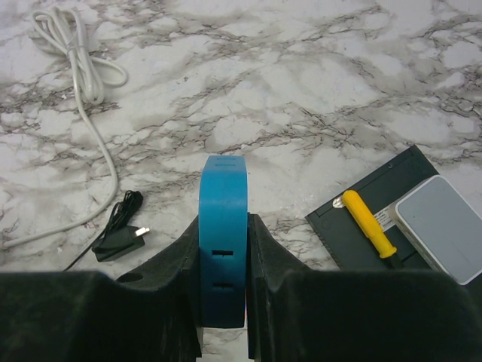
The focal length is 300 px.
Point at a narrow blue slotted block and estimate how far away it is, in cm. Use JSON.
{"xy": [223, 218], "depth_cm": 9.6}
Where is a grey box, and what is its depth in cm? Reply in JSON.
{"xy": [444, 226], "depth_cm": 31.2}
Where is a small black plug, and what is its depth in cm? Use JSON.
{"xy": [120, 237], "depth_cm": 35.2}
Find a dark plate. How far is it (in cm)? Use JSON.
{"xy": [354, 226], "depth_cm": 34.2}
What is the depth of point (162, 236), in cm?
38.0
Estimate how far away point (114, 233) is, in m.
0.354
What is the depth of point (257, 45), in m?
0.430
